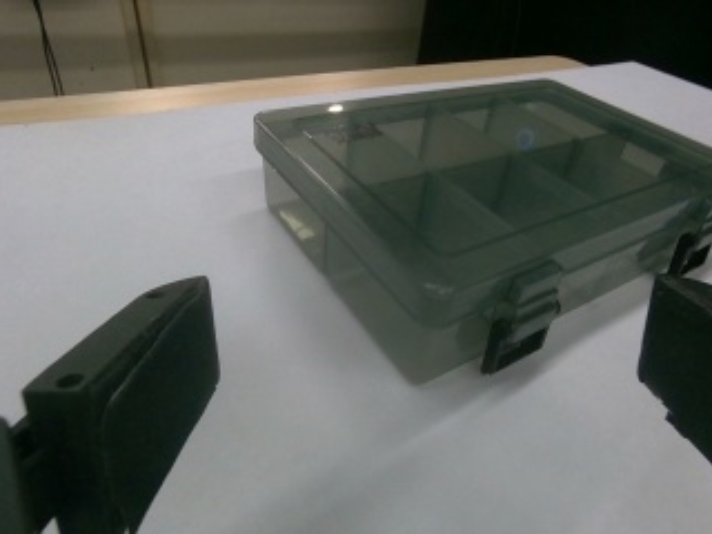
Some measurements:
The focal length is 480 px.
Which is nearer to us in this shot, the box seen at column 499, row 190 or pixel column 172, row 36? Reply in plain English.

Comparing the box seen at column 499, row 190 and pixel column 172, row 36, the smaller distance from the camera belongs to the box seen at column 499, row 190.

Pixel column 199, row 299 is how far from the camera? Reply in plain English.

Looking through the camera, pixel column 199, row 299 is about 91 millimetres away.

Depth check: is pixel column 388, row 103 in front of pixel column 139, row 74 from the camera's point of view? Return a boolean.

True

